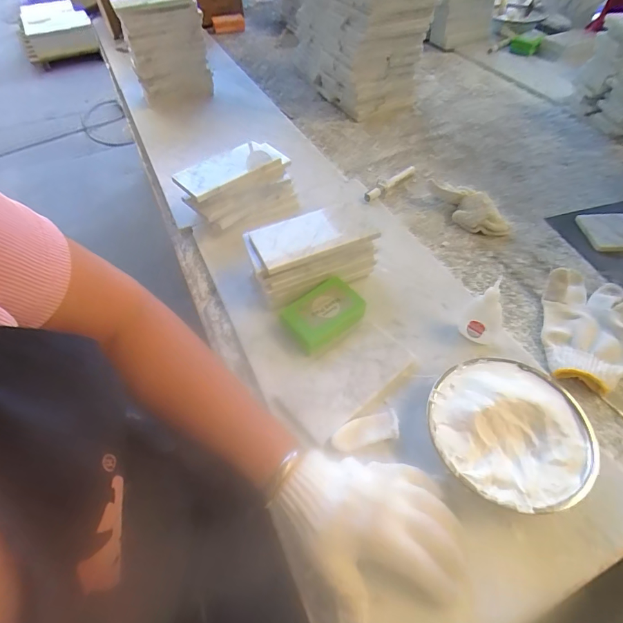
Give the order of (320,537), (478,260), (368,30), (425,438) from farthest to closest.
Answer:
(368,30), (478,260), (425,438), (320,537)

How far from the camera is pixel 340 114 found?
80.2cm

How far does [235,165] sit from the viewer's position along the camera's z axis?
1.899 ft

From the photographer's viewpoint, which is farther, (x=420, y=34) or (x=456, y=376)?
(x=420, y=34)

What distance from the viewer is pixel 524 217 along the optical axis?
636mm

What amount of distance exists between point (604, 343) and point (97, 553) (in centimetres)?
53.5

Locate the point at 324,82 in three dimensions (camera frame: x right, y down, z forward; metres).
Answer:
(0.027, -0.460, 0.807)

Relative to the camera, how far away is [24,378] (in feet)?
0.70

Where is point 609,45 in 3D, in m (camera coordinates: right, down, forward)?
(0.566, -0.505, 0.749)

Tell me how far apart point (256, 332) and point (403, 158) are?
17.50 inches

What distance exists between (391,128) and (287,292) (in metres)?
0.49

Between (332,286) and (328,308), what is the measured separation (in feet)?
0.12

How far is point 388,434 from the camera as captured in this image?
40.3cm

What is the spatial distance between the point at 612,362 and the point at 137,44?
885 millimetres

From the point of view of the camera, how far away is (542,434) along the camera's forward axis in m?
0.37

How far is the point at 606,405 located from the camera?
1.410 ft

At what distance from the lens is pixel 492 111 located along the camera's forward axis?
834 mm

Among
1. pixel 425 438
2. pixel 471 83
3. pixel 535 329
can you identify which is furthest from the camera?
pixel 471 83

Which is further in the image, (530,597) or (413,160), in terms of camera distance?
(413,160)

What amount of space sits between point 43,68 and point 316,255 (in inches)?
95.52

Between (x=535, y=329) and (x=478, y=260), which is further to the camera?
(x=478, y=260)

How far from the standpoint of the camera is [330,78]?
30.61 inches

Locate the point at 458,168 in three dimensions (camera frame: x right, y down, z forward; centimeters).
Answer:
(26.3, -25.4, 70.8)
